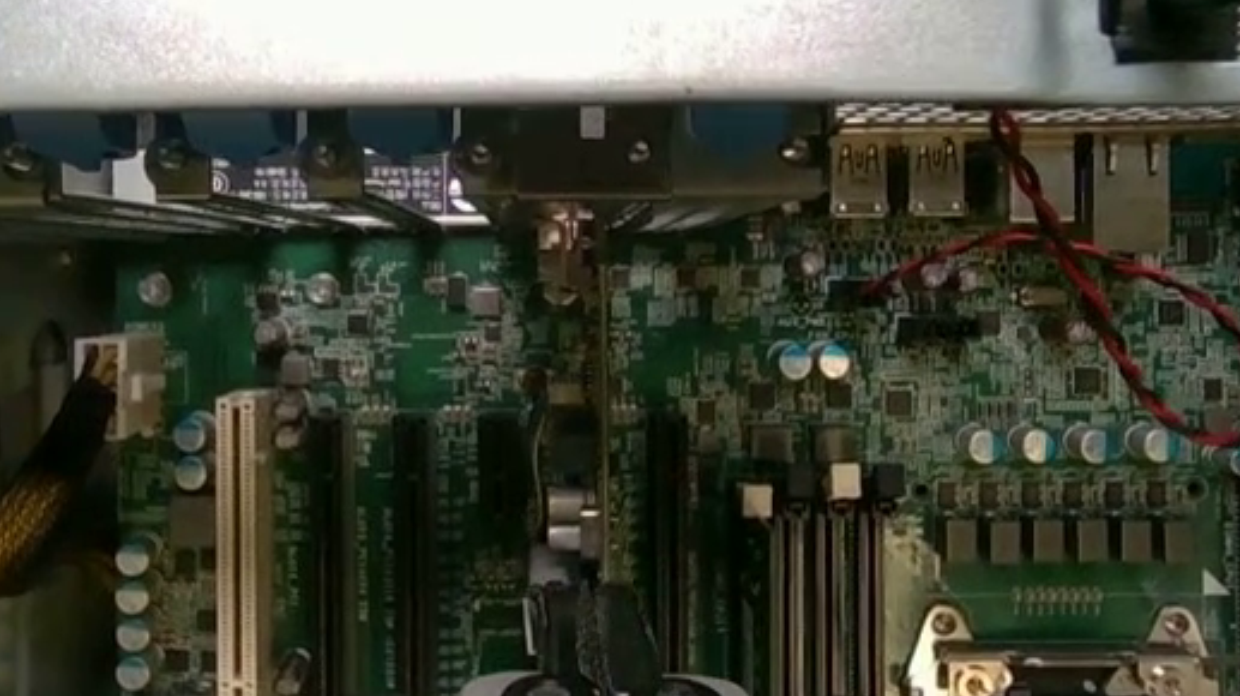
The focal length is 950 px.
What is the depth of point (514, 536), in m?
0.233
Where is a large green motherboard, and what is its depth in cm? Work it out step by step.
Location: (910, 500)
Edges: (120, 471), (1238, 531)
Apparent size = √((1238 − 120)² + (531 − 471)²) = 1120 px
True size ≈ 27.6 cm
Distance from the camera = focal length × true size ÷ apparent size = 950 × 27.6 ÷ 1120 = 23.4 cm
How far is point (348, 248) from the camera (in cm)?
23.5
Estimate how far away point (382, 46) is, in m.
0.083
